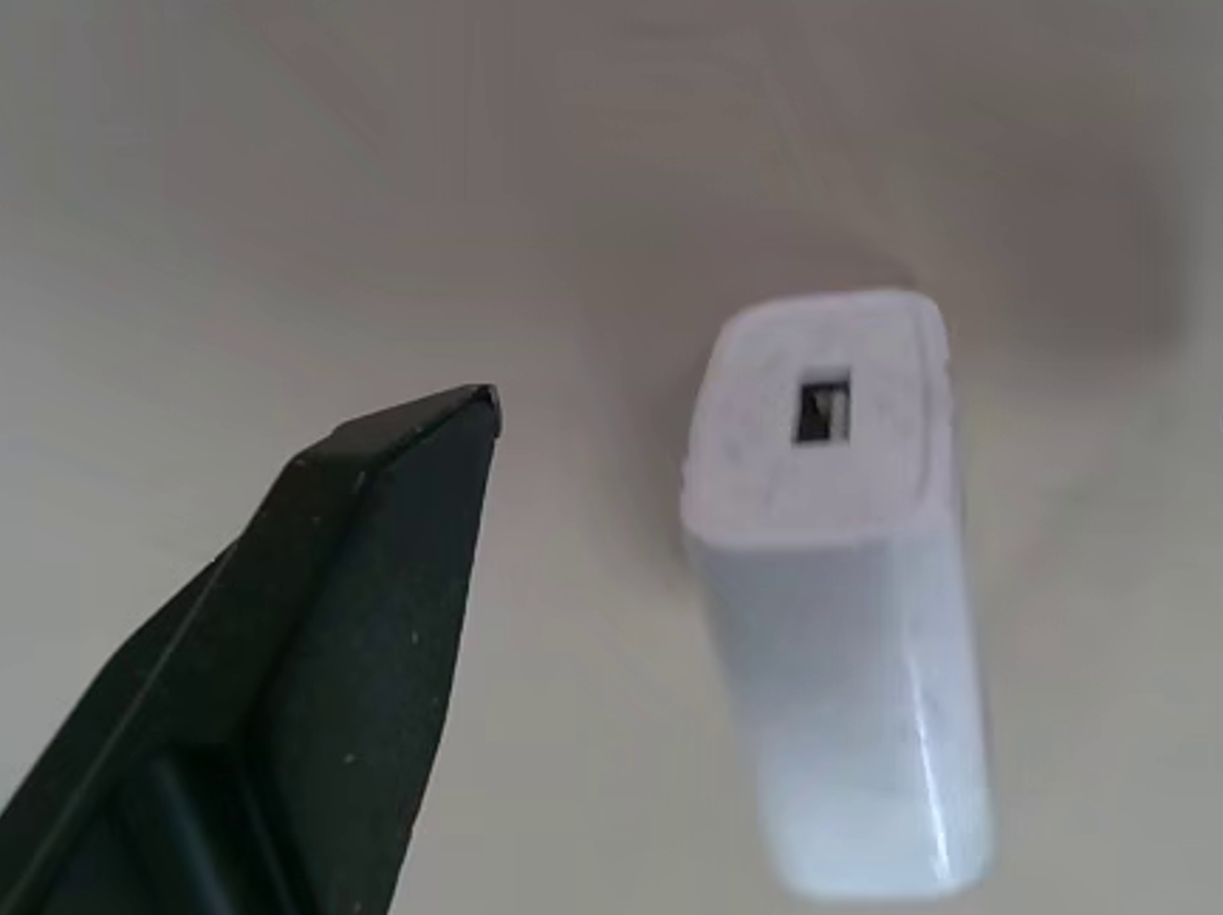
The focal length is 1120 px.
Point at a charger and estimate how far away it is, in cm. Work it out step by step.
Location: (840, 574)
Opposite edges: (707, 613), (966, 587)
Span in pixels = √((966 − 707)² + (613 − 587)²) = 260 px
Actual span ≈ 2.3 cm
Depth = focal length × actual span ÷ span in pixels = 1120 × 2.3 ÷ 260 = 9.9 cm
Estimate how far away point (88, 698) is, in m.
0.061
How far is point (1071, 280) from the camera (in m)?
0.117
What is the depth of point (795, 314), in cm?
10.9
